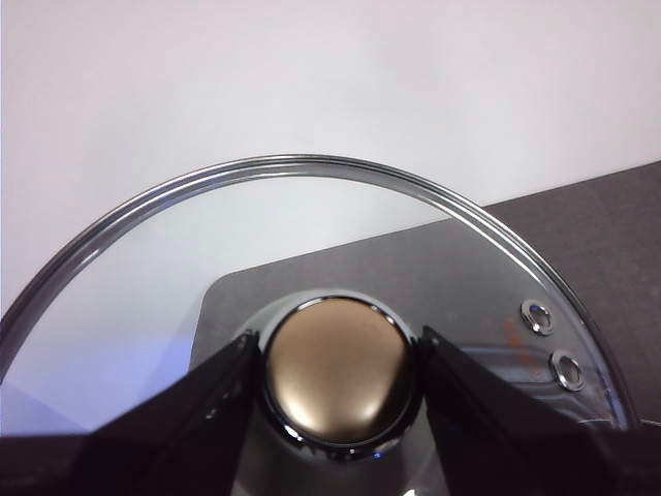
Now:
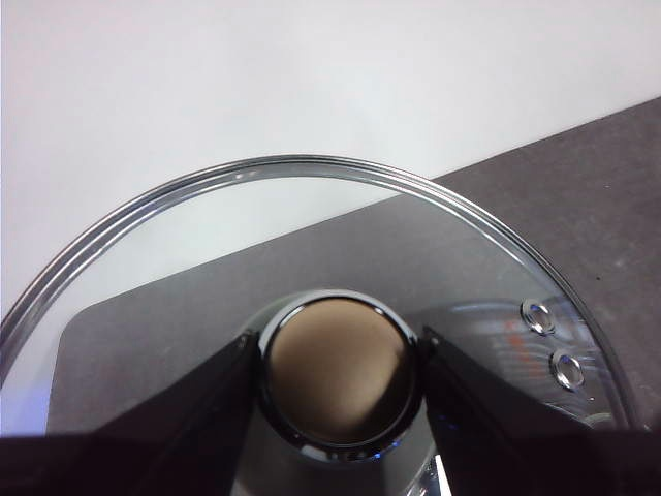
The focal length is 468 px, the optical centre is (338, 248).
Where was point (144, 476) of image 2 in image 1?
on the gripper
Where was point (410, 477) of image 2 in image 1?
hidden
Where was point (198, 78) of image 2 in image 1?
[350, 72]
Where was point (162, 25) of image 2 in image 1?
[325, 23]
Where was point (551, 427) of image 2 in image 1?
on the gripper
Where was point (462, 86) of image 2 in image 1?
[622, 84]
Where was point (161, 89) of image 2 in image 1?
[316, 82]
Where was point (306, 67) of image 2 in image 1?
[454, 63]
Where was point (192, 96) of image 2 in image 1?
[342, 90]
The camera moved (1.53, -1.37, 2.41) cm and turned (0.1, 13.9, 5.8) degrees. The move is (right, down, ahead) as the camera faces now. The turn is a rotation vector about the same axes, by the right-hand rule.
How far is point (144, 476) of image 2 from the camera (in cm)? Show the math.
In image 1: it moves with the camera, so can't triangulate
Depth ≈ 7.0 cm
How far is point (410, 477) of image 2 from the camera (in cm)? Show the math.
In image 1: hidden, so can't triangulate
Depth ≈ 16.6 cm
